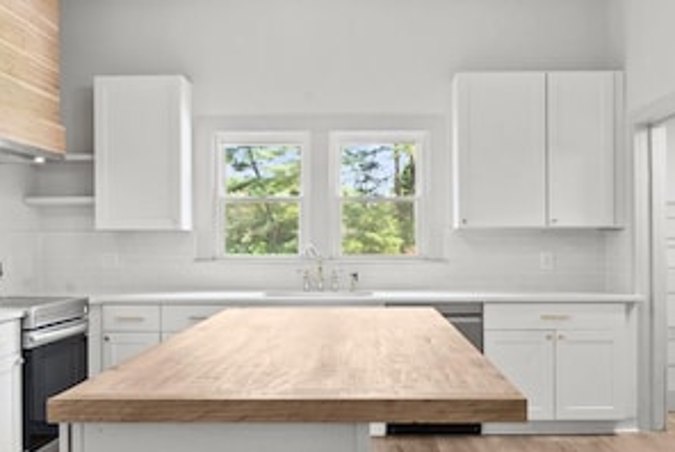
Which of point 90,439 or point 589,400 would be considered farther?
point 589,400

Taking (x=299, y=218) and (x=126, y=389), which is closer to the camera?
(x=126, y=389)

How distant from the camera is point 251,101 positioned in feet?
17.4

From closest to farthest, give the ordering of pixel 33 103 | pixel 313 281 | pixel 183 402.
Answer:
pixel 183 402 < pixel 33 103 < pixel 313 281

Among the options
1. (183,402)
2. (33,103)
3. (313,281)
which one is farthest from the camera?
(313,281)

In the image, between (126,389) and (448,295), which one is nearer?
(126,389)

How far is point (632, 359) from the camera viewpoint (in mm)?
4524

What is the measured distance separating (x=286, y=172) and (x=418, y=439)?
2.12 meters

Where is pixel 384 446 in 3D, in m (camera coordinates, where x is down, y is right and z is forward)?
(1.31, 0.28, 4.26)

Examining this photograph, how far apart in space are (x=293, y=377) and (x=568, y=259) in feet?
13.0

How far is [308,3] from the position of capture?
17.4 ft

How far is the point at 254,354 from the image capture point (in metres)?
1.95

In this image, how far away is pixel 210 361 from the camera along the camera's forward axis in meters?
1.84

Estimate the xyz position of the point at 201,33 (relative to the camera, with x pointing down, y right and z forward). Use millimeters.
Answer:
(-1357, -959, 5330)

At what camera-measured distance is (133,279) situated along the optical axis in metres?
5.25

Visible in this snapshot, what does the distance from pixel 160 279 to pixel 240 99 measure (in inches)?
55.3

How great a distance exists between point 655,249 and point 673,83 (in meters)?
1.10

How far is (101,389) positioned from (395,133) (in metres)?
4.03

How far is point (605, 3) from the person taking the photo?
521 cm

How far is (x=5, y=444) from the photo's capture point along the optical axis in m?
3.58

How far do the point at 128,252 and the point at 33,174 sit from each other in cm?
86

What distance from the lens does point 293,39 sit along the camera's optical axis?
5.30 metres

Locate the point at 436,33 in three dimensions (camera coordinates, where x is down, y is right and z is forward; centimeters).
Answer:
(-136, 71, 527)
